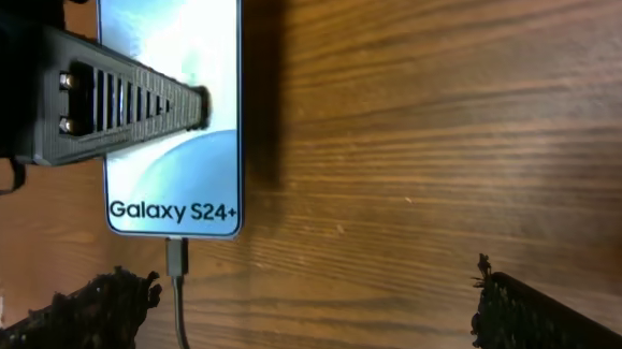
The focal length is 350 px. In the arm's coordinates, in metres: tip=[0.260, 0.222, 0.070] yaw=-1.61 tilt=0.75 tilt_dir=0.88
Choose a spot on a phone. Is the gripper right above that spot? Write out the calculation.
Phone: pixel (170, 11)
Going straight down, the gripper lands at: (423, 236)
Error right in the picture ≈ -0.107 m
Error up in the picture ≈ 0.110 m
Picture right, in the arm's axes = (cos(yaw), sin(yaw)) = (cos(-1.61), sin(-1.61)) = (-0.039, -0.999)
Picture up, in the arm's axes = (-sin(yaw), cos(yaw)) = (0.999, -0.039)
Move = error right × picture right + error up × picture up = -0.107 × (-0.039, -0.999) + 0.110 × (0.999, -0.039) = (0.114, 0.103) m
Goal = tip + move = (0.260, 0.222) + (0.114, 0.103) = (0.374, 0.325) m
Distance to move = √(0.114² + 0.103²) = 0.154 m
Lined up (within 0.02 m)? 0.154 ≥ 0.02, so no
